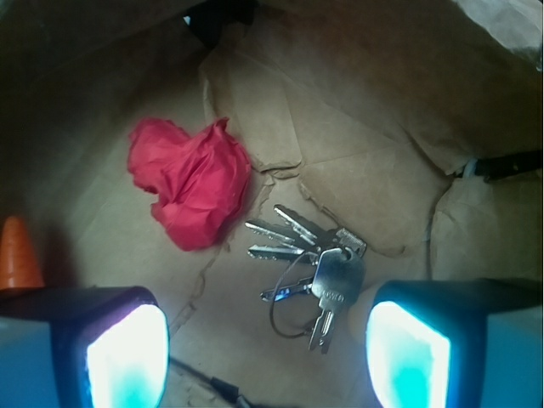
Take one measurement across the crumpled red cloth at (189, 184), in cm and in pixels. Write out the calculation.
Real span ≈ 4.9 cm
Edges: (189, 134), (189, 251)
Apparent span = 251 − 134 = 117 px
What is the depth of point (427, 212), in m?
0.149
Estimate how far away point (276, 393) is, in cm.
13.0
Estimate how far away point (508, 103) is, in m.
0.099
